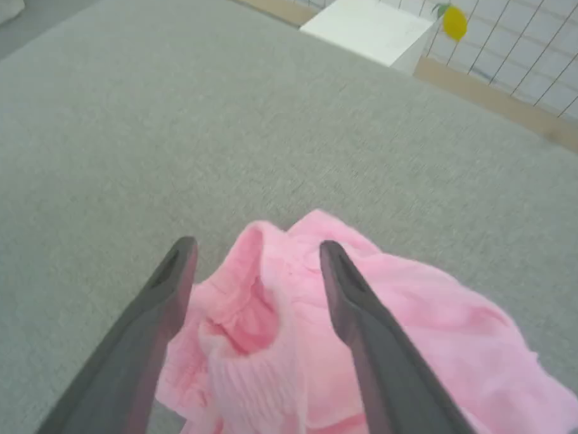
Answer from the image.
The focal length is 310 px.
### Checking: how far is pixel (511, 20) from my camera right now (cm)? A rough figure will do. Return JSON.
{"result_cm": 62}

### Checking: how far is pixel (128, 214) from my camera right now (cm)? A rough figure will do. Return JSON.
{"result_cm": 20}

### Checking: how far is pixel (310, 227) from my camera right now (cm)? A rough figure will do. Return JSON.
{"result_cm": 18}

